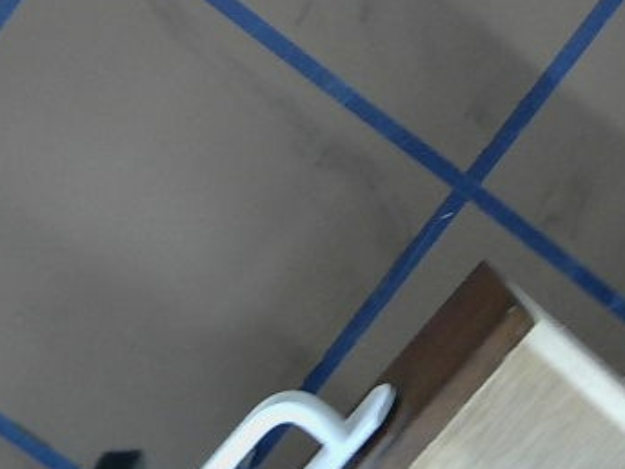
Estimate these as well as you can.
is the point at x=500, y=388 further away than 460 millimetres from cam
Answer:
no
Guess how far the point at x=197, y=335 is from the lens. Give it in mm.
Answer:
From the lens, the point at x=197, y=335 is about 448 millimetres away.
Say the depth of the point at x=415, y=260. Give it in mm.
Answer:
Relative to the camera, the point at x=415, y=260 sits at a depth of 441 millimetres.
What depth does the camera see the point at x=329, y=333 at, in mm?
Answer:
Measured from the camera, the point at x=329, y=333 is 449 millimetres away.
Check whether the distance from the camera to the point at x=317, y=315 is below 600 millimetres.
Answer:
yes
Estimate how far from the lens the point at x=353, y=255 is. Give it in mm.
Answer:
The image puts the point at x=353, y=255 at a depth of 440 millimetres.
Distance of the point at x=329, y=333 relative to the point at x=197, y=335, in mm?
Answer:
The direct distance between the point at x=197, y=335 and the point at x=329, y=333 works out to 69 millimetres.
